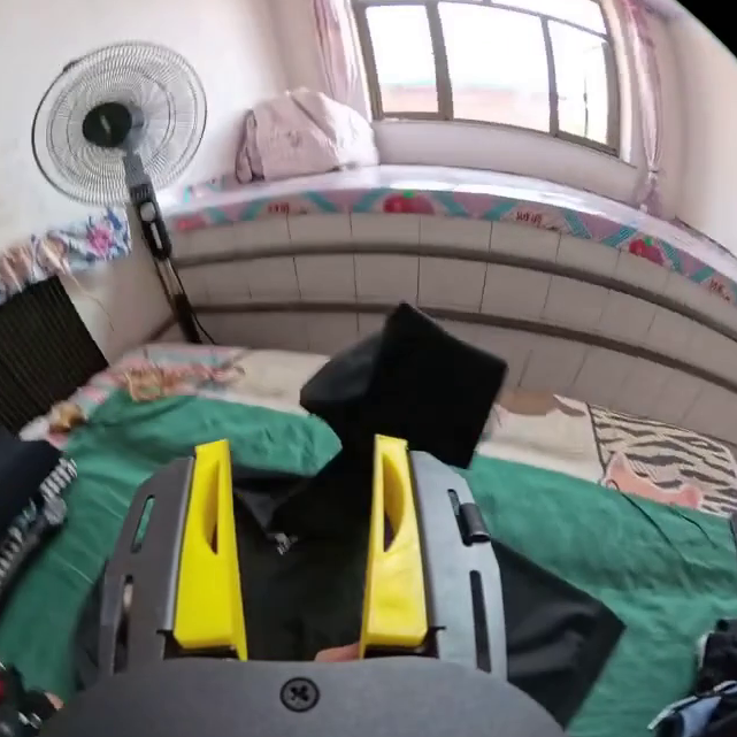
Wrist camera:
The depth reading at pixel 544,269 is one hundred twenty-six centimetres.
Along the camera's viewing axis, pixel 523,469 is sixty-seven centimetres out.
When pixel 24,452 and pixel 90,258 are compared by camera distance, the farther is pixel 90,258.
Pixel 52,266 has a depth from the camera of eighty-five centimetres.
